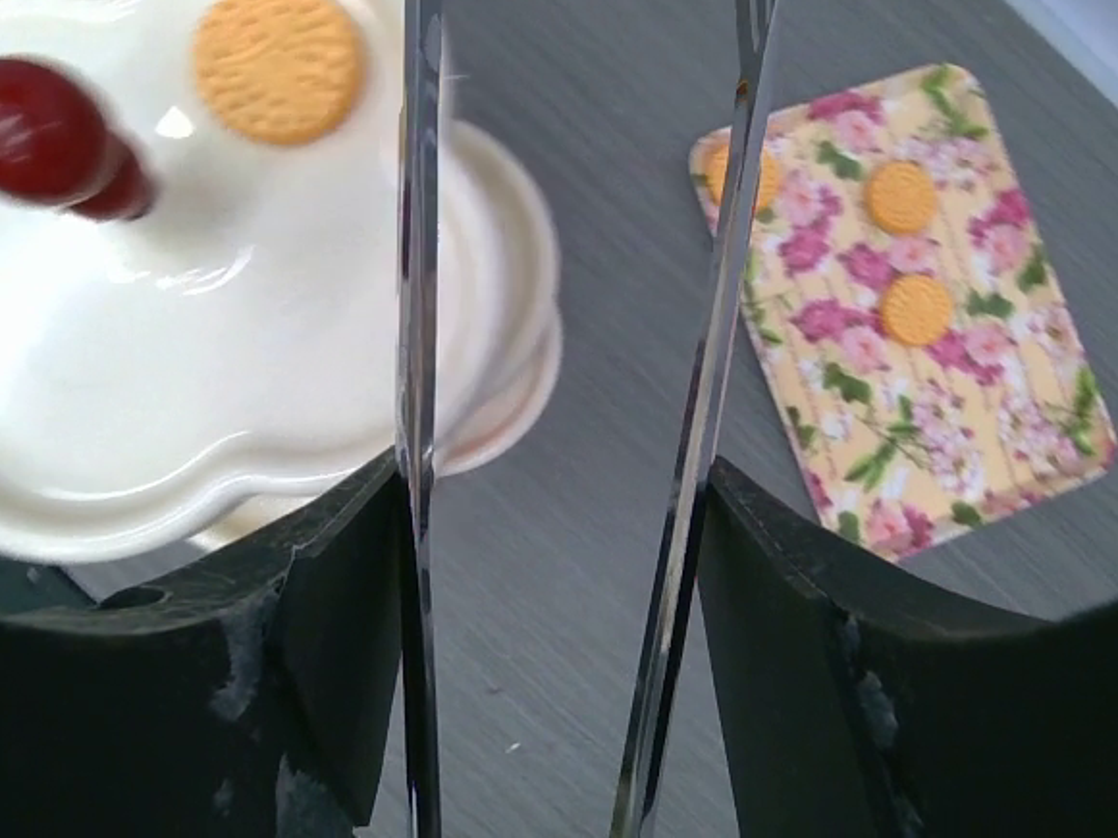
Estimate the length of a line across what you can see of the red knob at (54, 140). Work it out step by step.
True size ≈ 2.5 cm
Edge pixels: (25, 200), (81, 88)
Apparent size = sqrt((81 - 25)^2 + (200 - 88)^2) = 125 px
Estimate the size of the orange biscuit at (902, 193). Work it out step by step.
True size ≈ 5.0 cm
Edge pixels: (902, 160), (902, 234)
Apparent size = 234 - 160 = 74 px
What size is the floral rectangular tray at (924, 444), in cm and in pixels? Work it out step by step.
True size ≈ 29.7 cm
Edge pixels: (823, 98), (985, 521)
Apparent size = sqrt((985 - 823)^2 + (521 - 98)^2) = 453 px
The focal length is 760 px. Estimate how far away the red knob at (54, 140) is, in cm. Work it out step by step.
Depth = focal length * true size / apparent size = 760 * 2.5 / 125 = 15.2 cm
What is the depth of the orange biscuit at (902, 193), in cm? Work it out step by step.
Depth = focal length * true size / apparent size = 760 * 5.0 / 74 = 51.4 cm
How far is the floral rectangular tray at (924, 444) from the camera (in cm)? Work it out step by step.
Depth = focal length * true size / apparent size = 760 * 29.7 / 453 = 49.8 cm
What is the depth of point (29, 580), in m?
0.427
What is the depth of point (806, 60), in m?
0.511
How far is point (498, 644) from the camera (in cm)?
45.4
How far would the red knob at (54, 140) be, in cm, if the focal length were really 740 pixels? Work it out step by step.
Depth = focal length * true size / apparent size = 740 * 2.5 / 125 = 14.8 cm
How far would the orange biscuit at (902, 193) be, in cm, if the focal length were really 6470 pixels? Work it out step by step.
Depth = focal length * true size / apparent size = 6470 * 5.0 / 74 = 437.2 cm
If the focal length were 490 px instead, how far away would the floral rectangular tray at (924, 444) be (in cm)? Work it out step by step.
Depth = focal length * true size / apparent size = 490 * 29.7 / 453 = 32.1 cm
